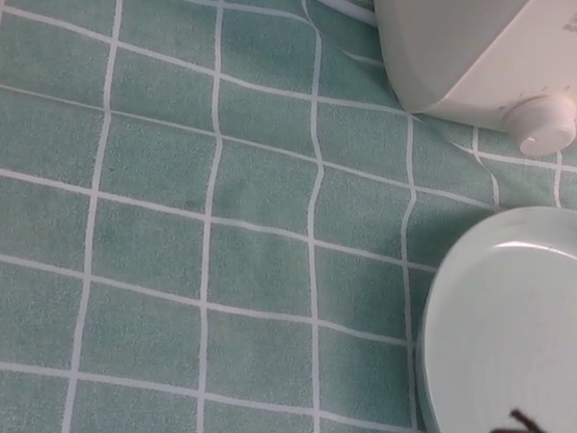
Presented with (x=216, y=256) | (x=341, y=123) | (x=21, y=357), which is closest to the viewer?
(x=21, y=357)

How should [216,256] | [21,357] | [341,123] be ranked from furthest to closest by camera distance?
[341,123] > [216,256] > [21,357]

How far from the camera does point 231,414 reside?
34.9 cm

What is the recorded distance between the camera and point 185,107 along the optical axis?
40.6 centimetres

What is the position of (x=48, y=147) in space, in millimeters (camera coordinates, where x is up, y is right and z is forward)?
(27, -93, 364)

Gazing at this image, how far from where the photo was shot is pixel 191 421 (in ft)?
1.12

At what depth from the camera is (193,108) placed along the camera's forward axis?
40.8 centimetres

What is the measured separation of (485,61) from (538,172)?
95 mm

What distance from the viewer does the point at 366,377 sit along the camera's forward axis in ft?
1.26

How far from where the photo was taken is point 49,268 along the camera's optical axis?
342 millimetres

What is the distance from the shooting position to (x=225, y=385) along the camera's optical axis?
35.4cm

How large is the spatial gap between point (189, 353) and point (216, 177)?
3.17 inches

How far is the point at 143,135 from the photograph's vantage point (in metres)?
0.39

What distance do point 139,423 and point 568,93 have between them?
0.797ft

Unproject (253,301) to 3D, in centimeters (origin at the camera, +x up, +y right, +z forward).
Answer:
(-3.4, -1.4, 37.6)

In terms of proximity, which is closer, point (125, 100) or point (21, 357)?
point (21, 357)

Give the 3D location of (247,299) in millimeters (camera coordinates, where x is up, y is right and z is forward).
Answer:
(-33, -16, 375)

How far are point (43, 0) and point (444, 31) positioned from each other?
0.17m

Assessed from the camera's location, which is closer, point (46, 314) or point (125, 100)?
point (46, 314)

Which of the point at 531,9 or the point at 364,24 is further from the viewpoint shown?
the point at 364,24

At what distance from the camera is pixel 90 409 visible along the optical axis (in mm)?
324

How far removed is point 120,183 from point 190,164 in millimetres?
33

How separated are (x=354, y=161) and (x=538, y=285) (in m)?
0.10
